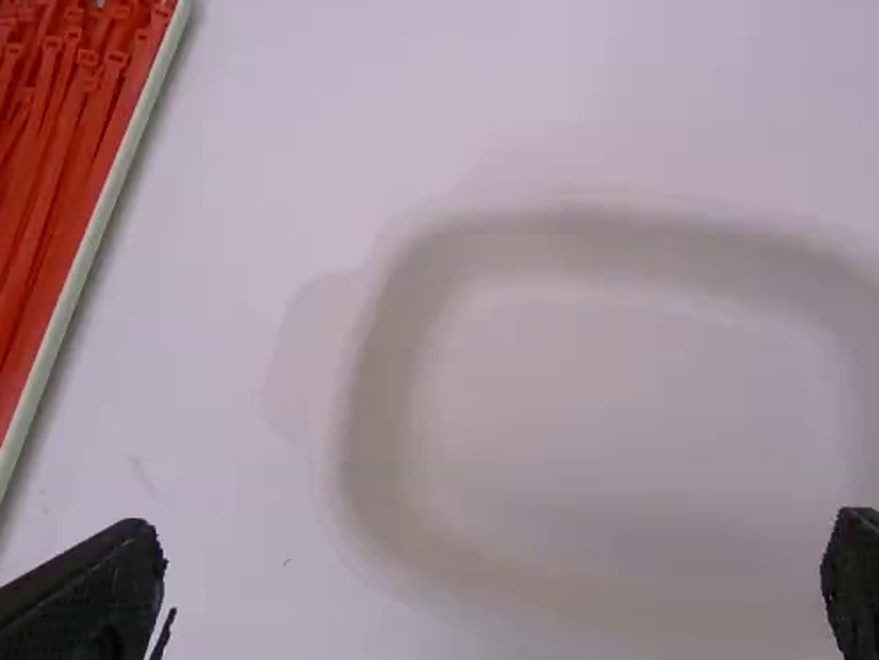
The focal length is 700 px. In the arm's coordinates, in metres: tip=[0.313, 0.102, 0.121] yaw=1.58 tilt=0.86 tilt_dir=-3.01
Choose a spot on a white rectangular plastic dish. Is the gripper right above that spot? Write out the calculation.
White rectangular plastic dish: at (617, 407)
Going straight down, the gripper lands at: (562, 575)
Error right in the image ≈ 0.023 m
Error up in the image ≈ 0.058 m
Image right, in the arm's axes = (cos(yaw), sin(yaw)) = (cos(1.58), sin(1.58)) = (-0.009, 1.000)
Image up, in the arm's axes = (-sin(yaw), cos(yaw)) = (-1.000, -0.009)
Move = error right × image right + error up × image up = 0.023 × (-0.009, 1.000) + 0.058 × (-1.000, -0.009) = (-0.058, 0.022) m
Goal = tip + move = (0.313, 0.102) + (-0.058, 0.022) = (0.255, 0.124) m
Length of the move = √((-0.058)² + 0.022²) = 0.062 m
Lined up (within 0.02 m)? 0.062 ≥ 0.02, so no
